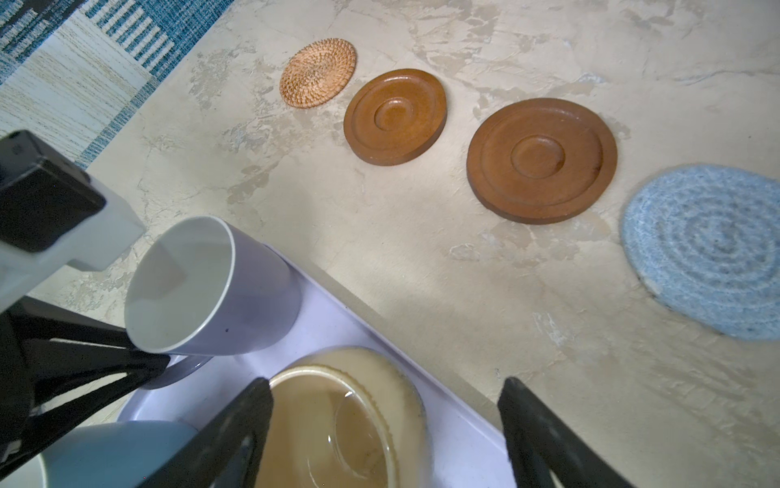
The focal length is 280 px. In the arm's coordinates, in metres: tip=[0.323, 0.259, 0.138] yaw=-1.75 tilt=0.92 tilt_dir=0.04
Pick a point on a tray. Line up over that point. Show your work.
Tray: at (467, 443)
Spot straight below the gripper: (416, 387)
Offset right in the picture ≈ 0.024 m
Offset up in the picture ≈ -0.033 m
Picture right, in the arm's axes = (cos(yaw), sin(yaw)) = (cos(-1.75), sin(-1.75)) = (-0.178, -0.984)
Picture up, in the arm's axes = (-sin(yaw), cos(yaw)) = (0.984, -0.178)
Move = offset right × picture right + offset up × picture up = 0.024 × (-0.178, -0.984) + (-0.033) × (0.984, -0.178) = (-0.037, -0.018) m
Target = tip + move = (0.323, 0.259) + (-0.037, -0.018) = (0.286, 0.241) m
Length of the move = √((-0.037)² + (-0.018)²) = 0.041 m
Lined up to begin with (within 0.02 m)? 0.041 ≥ 0.02, so no
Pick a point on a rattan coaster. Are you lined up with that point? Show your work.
Rattan coaster: at (321, 68)
Spot straight below the gripper: (416, 387)
Offset right in the picture ≈ -0.110 m
Offset up in the picture ≈ 0.339 m
Picture right, in the arm's axes = (cos(yaw), sin(yaw)) = (cos(-1.75), sin(-1.75)) = (-0.178, -0.984)
Picture up, in the arm's axes = (-sin(yaw), cos(yaw)) = (0.984, -0.178)
Move = offset right × picture right + offset up × picture up = -0.110 × (-0.178, -0.984) + 0.339 × (0.984, -0.178) = (0.353, 0.048) m
Target = tip + move = (0.323, 0.259) + (0.353, 0.048) = (0.676, 0.307) m
Length of the move = √(0.353² + 0.048²) = 0.356 m
Lined up (within 0.02 m)? 0.356 ≥ 0.02, so no
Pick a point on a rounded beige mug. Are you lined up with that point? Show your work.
Rounded beige mug: at (347, 432)
Spot straight below the gripper: (416, 387)
Offset right in the picture ≈ -0.058 m
Offset up in the picture ≈ -0.029 m
Picture right, in the arm's axes = (cos(yaw), sin(yaw)) = (cos(-1.75), sin(-1.75)) = (-0.178, -0.984)
Picture up, in the arm's axes = (-sin(yaw), cos(yaw)) = (0.984, -0.178)
Move = offset right × picture right + offset up × picture up = -0.058 × (-0.178, -0.984) + (-0.029) × (0.984, -0.178) = (-0.018, 0.062) m
Target = tip + move = (0.323, 0.259) + (-0.018, 0.062) = (0.305, 0.321) m
Length of the move = √((-0.018)² + 0.062²) = 0.065 m
Lined up (within 0.02 m)? 0.065 ≥ 0.02, so no
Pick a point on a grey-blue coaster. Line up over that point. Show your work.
Grey-blue coaster: at (700, 226)
Spot straight below the gripper: (416, 387)
Offset right in the picture ≈ 0.188 m
Offset up in the picture ≈ 0.088 m
Picture right, in the arm's axes = (cos(yaw), sin(yaw)) = (cos(-1.75), sin(-1.75)) = (-0.178, -0.984)
Picture up, in the arm's axes = (-sin(yaw), cos(yaw)) = (0.984, -0.178)
Move = offset right × picture right + offset up × picture up = 0.188 × (-0.178, -0.984) + 0.088 × (0.984, -0.178) = (0.053, -0.201) m
Target = tip + move = (0.323, 0.259) + (0.053, -0.201) = (0.376, 0.058) m
Length of the move = √(0.053² + (-0.201)²) = 0.208 m
Lined up to begin with (within 0.02 m)? 0.208 ≥ 0.02, so no
